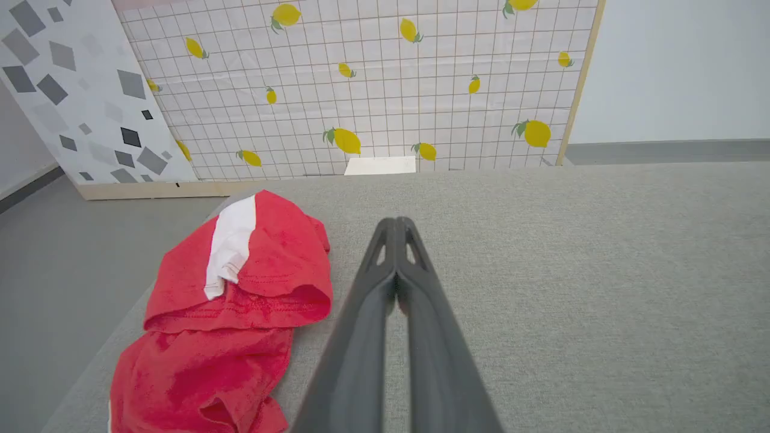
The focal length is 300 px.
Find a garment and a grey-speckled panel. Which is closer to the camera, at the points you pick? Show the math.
Garment: pixel (234, 300), depth ≈ 22.6 cm
Grey-speckled panel: pixel (65, 90), depth ≈ 91.7 cm
Compare the depths: 22.6 < 91.7
Closer to the camera: garment
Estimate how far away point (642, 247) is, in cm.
29.3
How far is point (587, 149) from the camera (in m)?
1.121
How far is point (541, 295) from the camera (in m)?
0.261
